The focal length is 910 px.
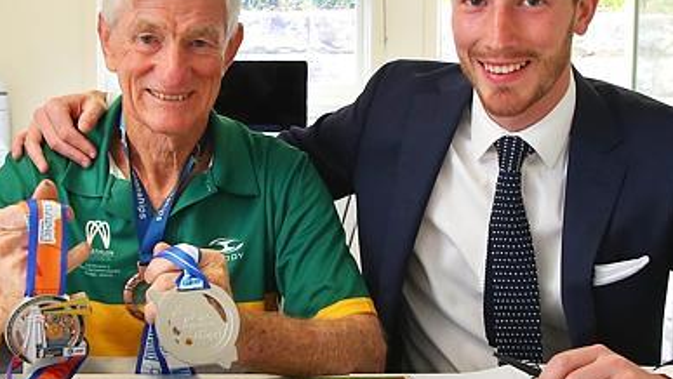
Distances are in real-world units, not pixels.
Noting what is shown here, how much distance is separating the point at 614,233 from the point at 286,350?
57cm

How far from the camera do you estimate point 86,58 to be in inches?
171

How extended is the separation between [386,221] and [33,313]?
0.67m

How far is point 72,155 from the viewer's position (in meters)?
1.46

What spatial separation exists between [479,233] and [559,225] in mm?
132

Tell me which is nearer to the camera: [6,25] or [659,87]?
[659,87]

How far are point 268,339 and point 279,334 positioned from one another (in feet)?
0.06

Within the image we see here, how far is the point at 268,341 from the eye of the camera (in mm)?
1211

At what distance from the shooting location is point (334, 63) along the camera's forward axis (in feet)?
15.0

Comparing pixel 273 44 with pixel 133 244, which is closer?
pixel 133 244

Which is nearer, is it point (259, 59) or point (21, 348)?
point (21, 348)

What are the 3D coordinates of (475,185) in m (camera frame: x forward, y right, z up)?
(1.56, 0.24, 0.01)

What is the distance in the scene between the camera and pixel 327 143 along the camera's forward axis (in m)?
1.78

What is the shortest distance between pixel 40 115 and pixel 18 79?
9.96ft

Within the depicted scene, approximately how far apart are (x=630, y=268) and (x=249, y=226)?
61cm

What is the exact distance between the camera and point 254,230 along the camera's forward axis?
1495 millimetres

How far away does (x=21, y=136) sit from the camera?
4.91 ft

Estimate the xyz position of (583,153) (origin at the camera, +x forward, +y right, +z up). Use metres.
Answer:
(1.47, 0.40, 0.06)

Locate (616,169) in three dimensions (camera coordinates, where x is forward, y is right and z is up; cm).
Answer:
(145, 45, 3)

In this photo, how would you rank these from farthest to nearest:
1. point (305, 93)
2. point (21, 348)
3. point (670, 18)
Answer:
1. point (305, 93)
2. point (670, 18)
3. point (21, 348)

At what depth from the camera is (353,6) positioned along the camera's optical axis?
4.53 meters

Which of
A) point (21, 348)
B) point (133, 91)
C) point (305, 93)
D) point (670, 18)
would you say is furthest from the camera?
point (305, 93)

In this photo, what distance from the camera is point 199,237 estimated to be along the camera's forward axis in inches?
58.0
